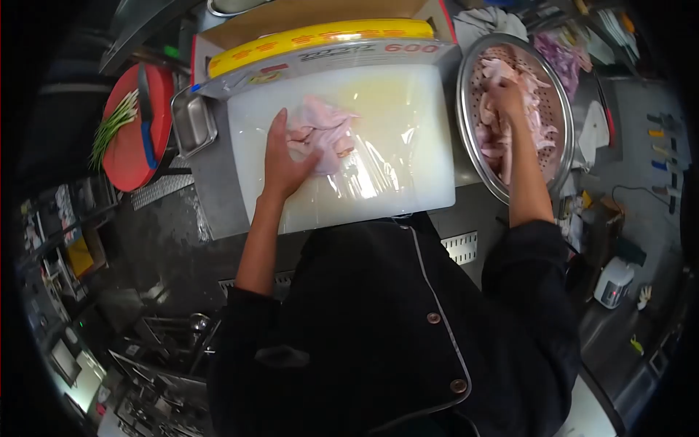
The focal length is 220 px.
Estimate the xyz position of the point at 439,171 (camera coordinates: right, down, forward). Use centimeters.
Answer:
(19.2, -11.1, 48.1)

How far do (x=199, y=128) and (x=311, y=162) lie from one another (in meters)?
0.348

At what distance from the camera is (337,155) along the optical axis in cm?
44.0

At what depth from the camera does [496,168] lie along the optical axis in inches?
17.64

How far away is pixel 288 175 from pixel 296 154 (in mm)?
100

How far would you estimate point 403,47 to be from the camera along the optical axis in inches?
12.50

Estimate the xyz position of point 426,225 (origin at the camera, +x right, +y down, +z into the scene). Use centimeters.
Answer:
(19.7, 1.5, 60.0)

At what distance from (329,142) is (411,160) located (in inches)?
7.17

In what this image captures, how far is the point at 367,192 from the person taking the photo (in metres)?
0.491

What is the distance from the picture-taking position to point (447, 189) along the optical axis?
498 millimetres

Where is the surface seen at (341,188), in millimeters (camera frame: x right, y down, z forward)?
(-31, -69, 493)

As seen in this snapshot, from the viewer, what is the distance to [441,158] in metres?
0.472

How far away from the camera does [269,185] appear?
0.383 m

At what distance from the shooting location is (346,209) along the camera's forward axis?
507 mm

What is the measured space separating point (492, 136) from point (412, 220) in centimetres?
29.8

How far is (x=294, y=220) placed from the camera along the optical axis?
19.85 inches

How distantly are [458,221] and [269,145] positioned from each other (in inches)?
54.29

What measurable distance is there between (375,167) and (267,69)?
306mm
